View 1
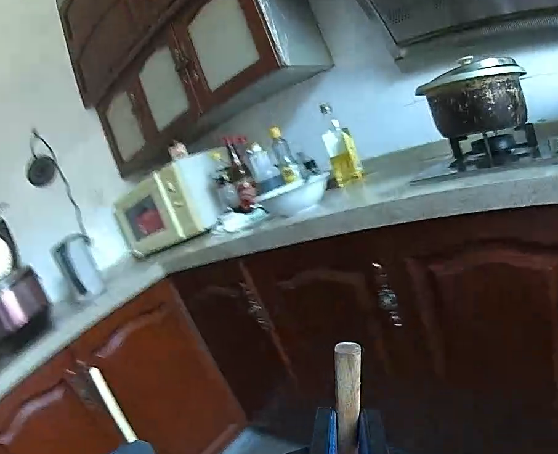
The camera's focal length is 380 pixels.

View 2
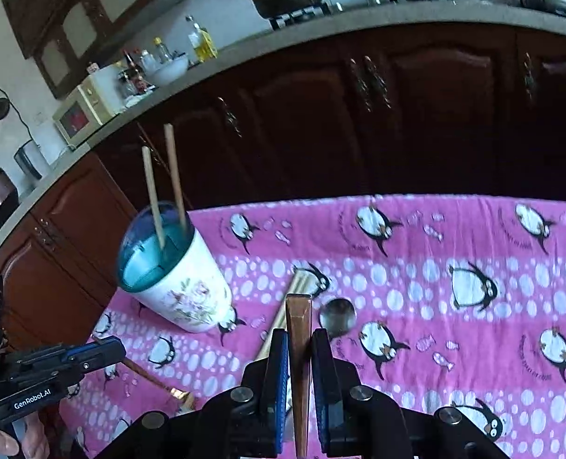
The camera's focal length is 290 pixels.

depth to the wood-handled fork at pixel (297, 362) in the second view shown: 4.1 inches
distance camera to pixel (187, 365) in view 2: 12.3 inches
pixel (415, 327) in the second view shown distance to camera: 9.8 inches
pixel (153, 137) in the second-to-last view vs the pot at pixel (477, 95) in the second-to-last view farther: pixel (153, 137) in the second-to-last view
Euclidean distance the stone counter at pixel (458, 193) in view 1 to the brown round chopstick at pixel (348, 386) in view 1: 20.9 inches
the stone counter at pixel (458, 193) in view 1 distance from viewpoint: 22.0 inches
